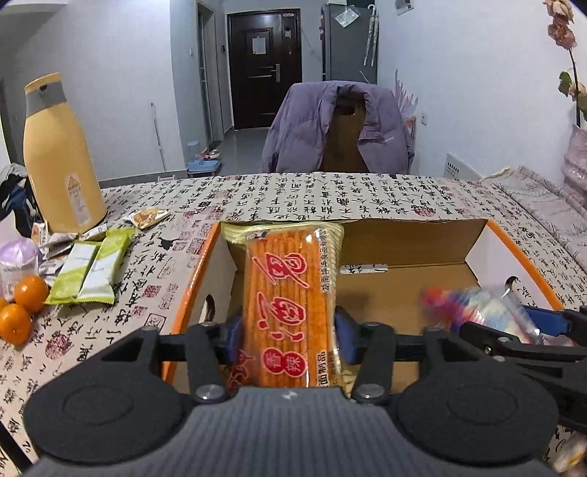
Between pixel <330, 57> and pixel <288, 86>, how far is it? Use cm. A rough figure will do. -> My estimate is 182 centimeters.
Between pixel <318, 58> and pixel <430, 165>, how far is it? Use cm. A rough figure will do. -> My estimate is 331 centimeters.
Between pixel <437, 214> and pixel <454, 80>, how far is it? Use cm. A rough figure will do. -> My estimate is 127 centimeters.
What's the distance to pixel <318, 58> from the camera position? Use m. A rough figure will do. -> I'd say 3.69 meters.
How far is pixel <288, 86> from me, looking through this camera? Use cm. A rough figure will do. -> Somewhere near 398 centimeters.
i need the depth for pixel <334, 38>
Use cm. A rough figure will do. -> About 221 centimeters.
